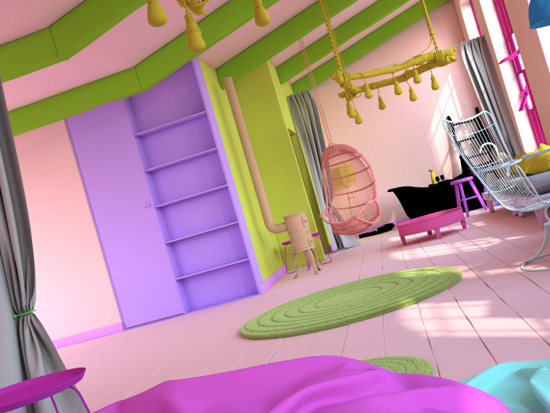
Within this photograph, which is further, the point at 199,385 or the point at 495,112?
the point at 495,112

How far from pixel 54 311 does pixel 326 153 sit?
4351 millimetres

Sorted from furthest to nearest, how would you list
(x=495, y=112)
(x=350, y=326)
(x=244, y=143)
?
(x=495, y=112), (x=244, y=143), (x=350, y=326)

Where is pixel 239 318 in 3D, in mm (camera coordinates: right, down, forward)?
(-350, 1110, 6712)

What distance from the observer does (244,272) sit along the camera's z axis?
854 cm

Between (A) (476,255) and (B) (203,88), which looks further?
(B) (203,88)

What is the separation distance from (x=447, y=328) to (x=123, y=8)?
3556 millimetres

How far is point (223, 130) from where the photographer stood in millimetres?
8887

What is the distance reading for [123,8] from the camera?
549 centimetres

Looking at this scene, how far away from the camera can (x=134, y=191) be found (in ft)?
27.7

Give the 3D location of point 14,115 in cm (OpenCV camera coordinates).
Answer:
(-307, -107, 784)

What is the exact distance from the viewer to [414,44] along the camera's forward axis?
13218 millimetres

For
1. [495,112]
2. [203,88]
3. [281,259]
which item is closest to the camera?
[203,88]

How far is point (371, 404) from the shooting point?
1738 millimetres

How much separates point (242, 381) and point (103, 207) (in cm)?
680

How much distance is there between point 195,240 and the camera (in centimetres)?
863

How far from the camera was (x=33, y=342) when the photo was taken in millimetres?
3816

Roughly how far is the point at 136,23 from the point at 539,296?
444 cm

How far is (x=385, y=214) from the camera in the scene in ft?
44.0

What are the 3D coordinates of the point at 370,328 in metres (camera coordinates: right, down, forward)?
(0.63, 0.80, 4.54)

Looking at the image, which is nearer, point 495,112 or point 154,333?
point 154,333

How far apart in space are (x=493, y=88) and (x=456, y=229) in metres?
3.02

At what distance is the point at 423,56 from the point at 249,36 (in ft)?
7.40
